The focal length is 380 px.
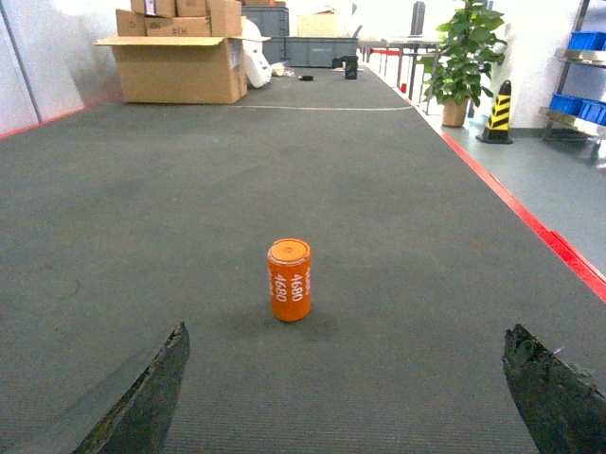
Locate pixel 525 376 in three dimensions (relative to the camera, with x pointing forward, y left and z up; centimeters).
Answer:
(9.0, -5.2, -3.4)

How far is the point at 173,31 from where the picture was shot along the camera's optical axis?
145.8 cm

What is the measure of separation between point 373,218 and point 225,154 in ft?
1.571

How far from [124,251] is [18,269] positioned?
0.129 m

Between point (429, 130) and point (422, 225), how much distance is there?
0.665 m

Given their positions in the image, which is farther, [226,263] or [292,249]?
[226,263]

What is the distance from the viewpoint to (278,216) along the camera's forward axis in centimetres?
64.1

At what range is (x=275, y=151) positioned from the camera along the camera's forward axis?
96.8 cm

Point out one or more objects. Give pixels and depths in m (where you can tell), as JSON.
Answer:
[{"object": "potted plant", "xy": [462, 56]}, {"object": "black-and-yellow cone", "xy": [498, 111]}, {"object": "orange cap", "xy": [290, 281], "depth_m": 0.383}]

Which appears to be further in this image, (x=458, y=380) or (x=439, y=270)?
(x=439, y=270)

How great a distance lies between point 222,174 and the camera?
823mm

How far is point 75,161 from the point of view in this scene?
90.2 centimetres

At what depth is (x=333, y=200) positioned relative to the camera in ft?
2.312

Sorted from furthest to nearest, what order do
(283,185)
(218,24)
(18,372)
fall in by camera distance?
1. (218,24)
2. (283,185)
3. (18,372)

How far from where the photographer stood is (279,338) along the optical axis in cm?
39.1

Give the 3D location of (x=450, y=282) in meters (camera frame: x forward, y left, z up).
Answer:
(0.476, -0.178, -0.060)

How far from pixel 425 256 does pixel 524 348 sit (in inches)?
17.82

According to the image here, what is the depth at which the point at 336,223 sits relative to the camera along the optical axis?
616 mm
